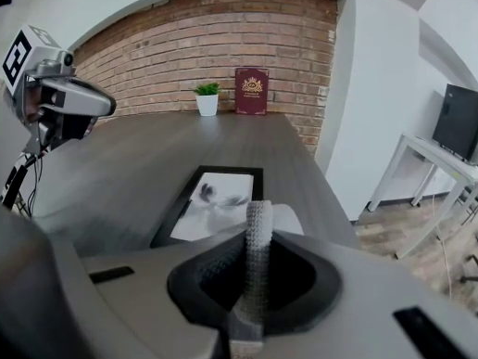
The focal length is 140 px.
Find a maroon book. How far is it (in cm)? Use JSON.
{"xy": [251, 82], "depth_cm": 60.4}
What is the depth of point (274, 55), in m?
0.608
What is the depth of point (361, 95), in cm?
50.4
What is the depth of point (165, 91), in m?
0.705
